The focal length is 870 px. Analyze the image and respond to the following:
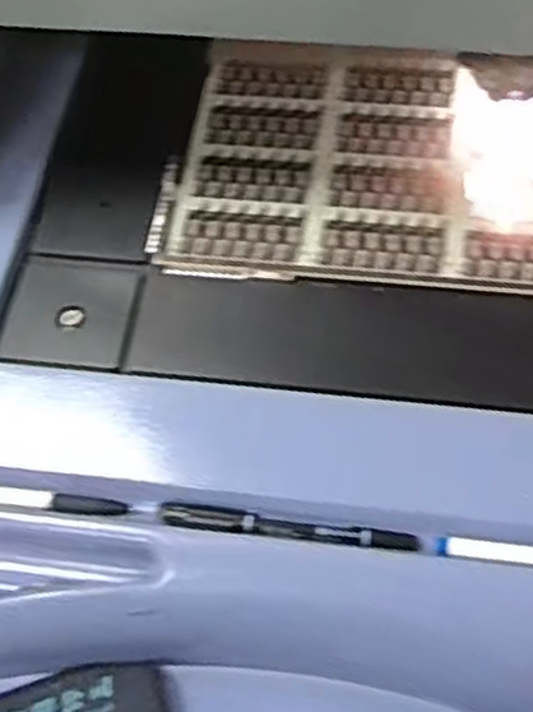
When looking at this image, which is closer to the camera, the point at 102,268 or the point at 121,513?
the point at 121,513

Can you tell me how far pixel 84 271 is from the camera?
0.555 meters

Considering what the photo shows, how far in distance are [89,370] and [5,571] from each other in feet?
0.391

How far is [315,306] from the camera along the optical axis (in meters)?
0.532

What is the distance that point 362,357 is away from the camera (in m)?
0.532

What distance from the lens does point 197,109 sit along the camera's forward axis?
59.4 cm

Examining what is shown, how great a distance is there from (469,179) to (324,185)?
95 millimetres

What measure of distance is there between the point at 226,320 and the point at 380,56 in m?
0.228

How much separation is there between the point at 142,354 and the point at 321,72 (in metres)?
0.239

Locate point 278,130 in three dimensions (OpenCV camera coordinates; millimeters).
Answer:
(8, -154, 581)

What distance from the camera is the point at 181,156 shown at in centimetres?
58.0

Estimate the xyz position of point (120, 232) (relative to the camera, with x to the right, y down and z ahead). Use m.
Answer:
(-0.094, -0.081, 0.566)

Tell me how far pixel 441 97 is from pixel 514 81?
10.8cm

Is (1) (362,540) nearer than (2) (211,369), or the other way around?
(1) (362,540)

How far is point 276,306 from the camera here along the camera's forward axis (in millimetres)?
531

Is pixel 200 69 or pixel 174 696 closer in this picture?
pixel 174 696

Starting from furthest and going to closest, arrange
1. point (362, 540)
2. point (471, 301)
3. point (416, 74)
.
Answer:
1. point (416, 74)
2. point (471, 301)
3. point (362, 540)

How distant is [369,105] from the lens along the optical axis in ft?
1.908

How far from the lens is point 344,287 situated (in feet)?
1.742

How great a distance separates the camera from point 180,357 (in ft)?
1.751

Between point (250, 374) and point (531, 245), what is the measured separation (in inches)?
7.52

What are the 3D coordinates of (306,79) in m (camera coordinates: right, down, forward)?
(0.029, -0.196, 0.598)

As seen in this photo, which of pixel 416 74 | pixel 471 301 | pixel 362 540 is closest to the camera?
pixel 362 540
